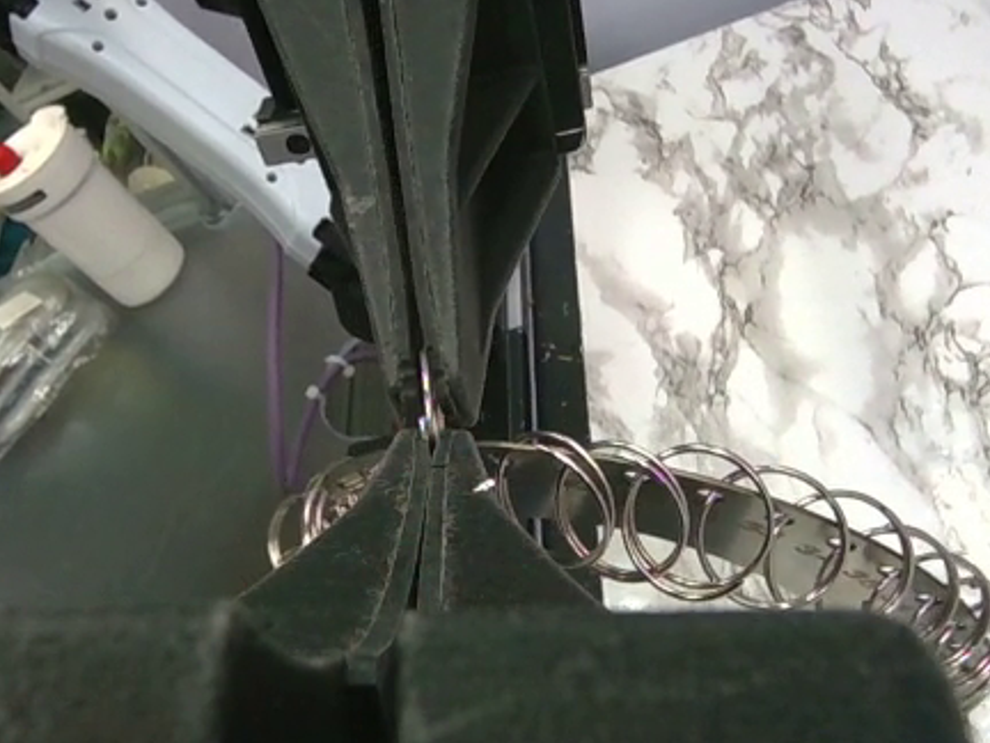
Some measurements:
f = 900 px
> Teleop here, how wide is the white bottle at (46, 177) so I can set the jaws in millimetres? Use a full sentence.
In reality, the white bottle at (46, 177) is 75 mm wide.
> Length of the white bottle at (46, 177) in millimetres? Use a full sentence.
The span of the white bottle at (46, 177) along its longest direction is 172 mm.
